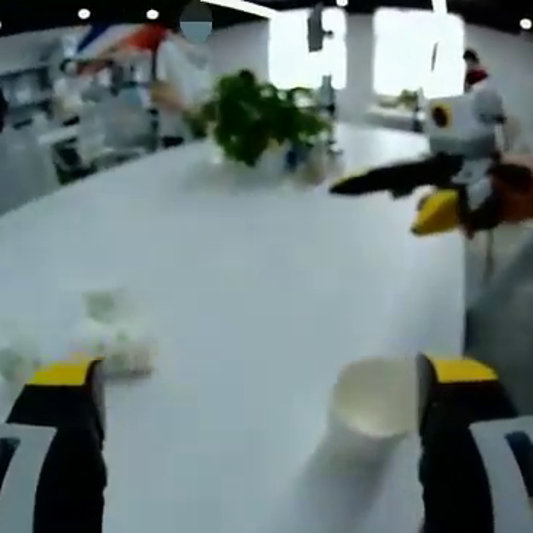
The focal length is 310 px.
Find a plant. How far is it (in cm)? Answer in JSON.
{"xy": [247, 115], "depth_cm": 74.8}
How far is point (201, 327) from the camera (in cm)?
38.8
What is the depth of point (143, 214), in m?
0.716
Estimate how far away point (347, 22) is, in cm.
418.2
